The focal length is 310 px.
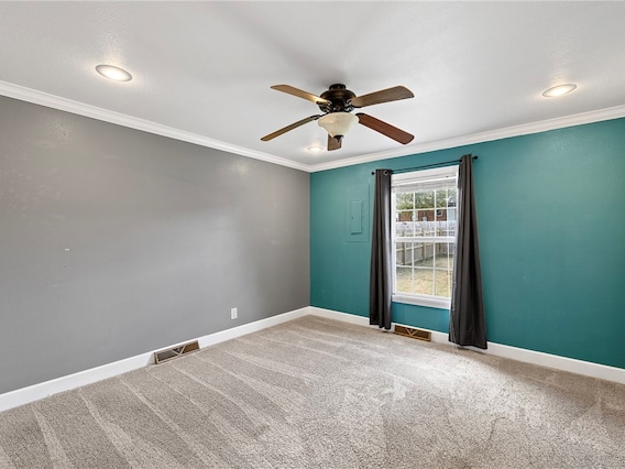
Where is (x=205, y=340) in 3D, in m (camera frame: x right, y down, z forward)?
(-1.25, 1.24, 3.64)

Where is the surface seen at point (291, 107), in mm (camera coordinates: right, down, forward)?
(-185, -1095, 2688)

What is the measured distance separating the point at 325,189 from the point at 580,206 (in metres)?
3.11

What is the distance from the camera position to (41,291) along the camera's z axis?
2545mm

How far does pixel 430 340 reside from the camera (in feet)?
12.5

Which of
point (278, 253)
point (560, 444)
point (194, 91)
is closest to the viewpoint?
point (560, 444)

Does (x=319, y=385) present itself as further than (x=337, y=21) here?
Yes

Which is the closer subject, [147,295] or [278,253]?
[147,295]

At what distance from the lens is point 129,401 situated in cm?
247

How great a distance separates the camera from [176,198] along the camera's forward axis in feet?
11.2

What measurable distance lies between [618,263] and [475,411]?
188 centimetres

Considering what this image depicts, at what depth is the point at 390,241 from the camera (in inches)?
164

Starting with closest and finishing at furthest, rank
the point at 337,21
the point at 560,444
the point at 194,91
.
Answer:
1. the point at 337,21
2. the point at 560,444
3. the point at 194,91

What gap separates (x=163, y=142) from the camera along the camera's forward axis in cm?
332

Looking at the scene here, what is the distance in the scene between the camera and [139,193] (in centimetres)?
313

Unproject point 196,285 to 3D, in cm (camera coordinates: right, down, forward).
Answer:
(-134, 59, 360)

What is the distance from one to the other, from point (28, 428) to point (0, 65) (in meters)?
2.44

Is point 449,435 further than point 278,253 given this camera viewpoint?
No

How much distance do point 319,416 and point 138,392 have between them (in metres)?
1.55

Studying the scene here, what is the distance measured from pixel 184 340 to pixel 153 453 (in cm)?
165

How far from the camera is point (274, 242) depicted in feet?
14.9

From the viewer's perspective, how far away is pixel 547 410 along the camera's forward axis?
2.31 m

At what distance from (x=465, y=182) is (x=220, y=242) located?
2.96 meters
